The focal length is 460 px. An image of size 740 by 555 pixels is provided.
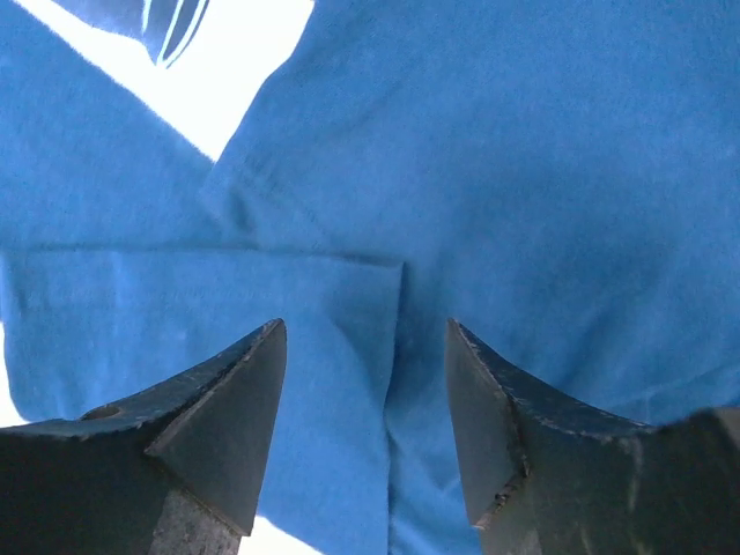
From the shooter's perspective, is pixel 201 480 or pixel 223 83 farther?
pixel 223 83

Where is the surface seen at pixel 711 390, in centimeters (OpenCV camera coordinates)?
(12.6, 4.3, 17.0)

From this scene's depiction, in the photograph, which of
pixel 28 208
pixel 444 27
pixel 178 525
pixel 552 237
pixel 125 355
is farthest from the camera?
pixel 125 355

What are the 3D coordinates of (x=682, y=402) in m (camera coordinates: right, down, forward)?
(0.117, 0.049, 0.174)

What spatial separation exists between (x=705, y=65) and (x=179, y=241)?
18.1cm

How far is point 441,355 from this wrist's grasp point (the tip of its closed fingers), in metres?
0.035

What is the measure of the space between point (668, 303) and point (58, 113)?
224 millimetres

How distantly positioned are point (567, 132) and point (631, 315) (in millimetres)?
69

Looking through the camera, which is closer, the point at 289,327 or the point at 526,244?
the point at 526,244

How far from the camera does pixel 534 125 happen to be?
0.138 meters

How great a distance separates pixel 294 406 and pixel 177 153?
0.116 meters

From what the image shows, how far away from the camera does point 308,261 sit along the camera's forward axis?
0.170m

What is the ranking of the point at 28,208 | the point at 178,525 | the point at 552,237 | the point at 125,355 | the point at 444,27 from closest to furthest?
the point at 178,525
the point at 444,27
the point at 552,237
the point at 28,208
the point at 125,355

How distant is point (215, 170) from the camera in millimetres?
160

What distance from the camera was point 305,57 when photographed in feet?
0.452

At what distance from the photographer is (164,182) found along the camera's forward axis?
0.167 m

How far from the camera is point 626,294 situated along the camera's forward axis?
0.512ft

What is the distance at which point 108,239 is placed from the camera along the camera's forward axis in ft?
0.584

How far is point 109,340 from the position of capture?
19.8 centimetres

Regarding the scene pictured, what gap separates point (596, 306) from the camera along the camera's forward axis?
0.524 feet

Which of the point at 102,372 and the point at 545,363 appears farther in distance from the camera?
the point at 102,372

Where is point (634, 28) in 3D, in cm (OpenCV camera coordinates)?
(6.9, -6.7, 12.2)

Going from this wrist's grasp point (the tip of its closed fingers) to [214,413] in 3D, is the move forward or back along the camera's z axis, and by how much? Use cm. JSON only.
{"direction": "back", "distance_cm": 6.3}

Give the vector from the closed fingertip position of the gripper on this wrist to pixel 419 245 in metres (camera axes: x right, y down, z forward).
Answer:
(0.019, -0.029, 0.007)

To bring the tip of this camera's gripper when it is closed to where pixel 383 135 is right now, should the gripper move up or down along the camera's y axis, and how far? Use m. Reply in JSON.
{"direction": "up", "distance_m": 0.063}

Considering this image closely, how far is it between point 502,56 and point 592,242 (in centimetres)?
6.7

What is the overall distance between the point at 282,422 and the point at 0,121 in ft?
0.527
